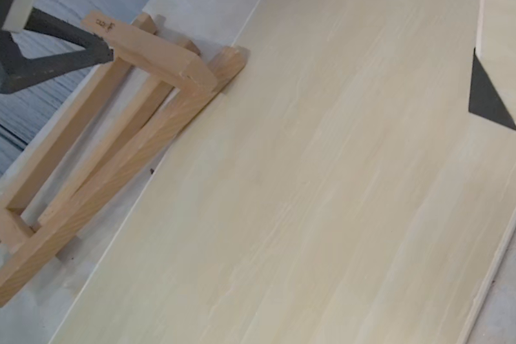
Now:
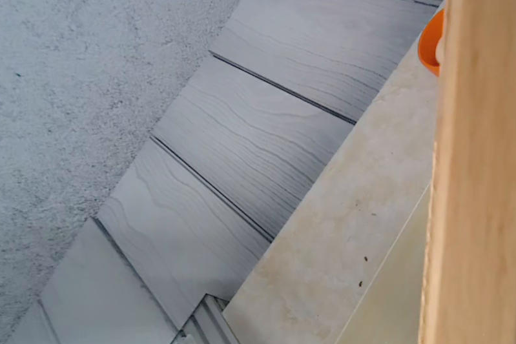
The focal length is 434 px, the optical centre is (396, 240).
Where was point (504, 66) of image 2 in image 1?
moved
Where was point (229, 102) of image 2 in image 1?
out of view
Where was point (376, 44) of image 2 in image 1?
out of view
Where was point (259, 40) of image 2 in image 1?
out of view
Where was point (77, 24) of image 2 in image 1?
out of view
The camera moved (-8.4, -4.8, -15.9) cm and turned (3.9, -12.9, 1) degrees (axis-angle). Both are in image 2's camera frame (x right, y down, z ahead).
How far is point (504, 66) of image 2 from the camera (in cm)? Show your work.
In image 1: it moved, so can't triangulate
Depth by eye ≈ 6.8 cm
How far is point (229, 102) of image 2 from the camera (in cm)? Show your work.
In image 1: out of view, so can't triangulate
Depth by eye ≈ 64.7 cm
